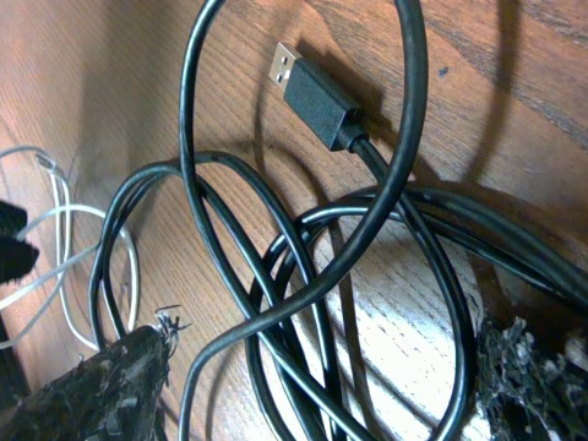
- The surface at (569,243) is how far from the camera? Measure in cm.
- 8.2 cm
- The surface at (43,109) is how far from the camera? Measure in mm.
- 293 mm
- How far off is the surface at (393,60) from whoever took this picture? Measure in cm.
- 10.6 cm
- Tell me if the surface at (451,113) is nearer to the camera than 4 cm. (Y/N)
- N
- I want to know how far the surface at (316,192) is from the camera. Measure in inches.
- 5.0 in
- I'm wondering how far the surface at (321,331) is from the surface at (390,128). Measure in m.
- 0.062 m
